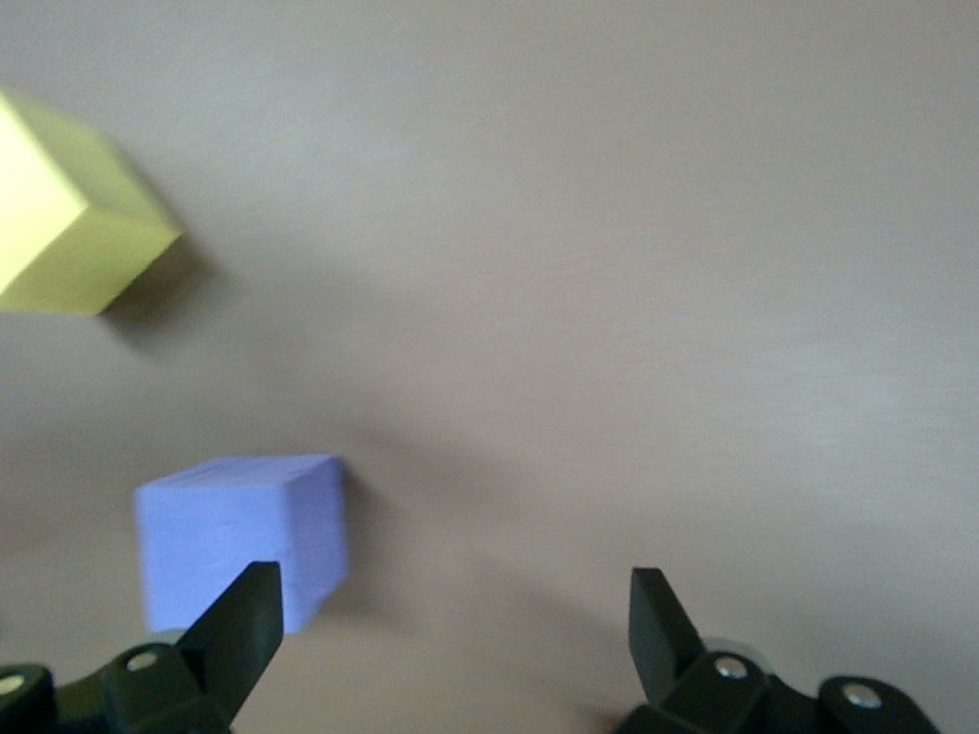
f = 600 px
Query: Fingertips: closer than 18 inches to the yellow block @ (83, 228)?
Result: Yes
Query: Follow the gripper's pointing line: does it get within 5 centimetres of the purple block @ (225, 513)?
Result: No
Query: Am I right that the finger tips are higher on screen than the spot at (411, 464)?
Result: No
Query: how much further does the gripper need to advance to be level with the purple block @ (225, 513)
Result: About 6.0 centimetres
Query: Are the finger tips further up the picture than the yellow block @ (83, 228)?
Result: No
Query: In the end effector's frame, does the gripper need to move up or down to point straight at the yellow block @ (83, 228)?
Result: Up
